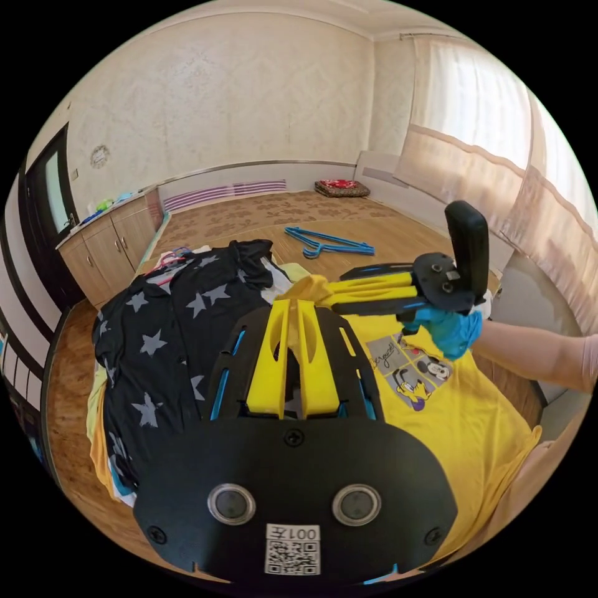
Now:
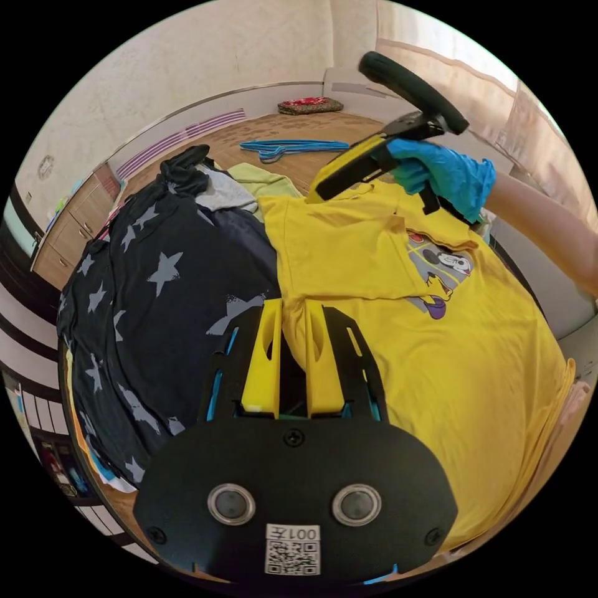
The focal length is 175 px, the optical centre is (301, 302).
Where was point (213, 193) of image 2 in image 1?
[274, 290]
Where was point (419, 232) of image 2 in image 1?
[417, 347]
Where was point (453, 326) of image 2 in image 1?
[429, 415]
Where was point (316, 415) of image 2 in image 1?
on the gripper
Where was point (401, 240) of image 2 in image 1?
[404, 353]
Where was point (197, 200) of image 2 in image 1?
[262, 293]
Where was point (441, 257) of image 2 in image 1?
[429, 366]
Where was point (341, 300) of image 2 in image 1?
hidden
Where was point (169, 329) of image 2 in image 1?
hidden
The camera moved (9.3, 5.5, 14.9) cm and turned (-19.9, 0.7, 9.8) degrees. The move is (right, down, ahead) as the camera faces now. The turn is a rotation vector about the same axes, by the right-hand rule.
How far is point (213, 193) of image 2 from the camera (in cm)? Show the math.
Same point in image 1: (274, 290)
Lens distortion: too large to triangulate
Depth by eye ≈ 32.5 cm
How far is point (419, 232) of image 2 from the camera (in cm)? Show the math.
Same point in image 1: (417, 347)
Lens distortion: too large to triangulate
Depth by eye ≈ 27.9 cm
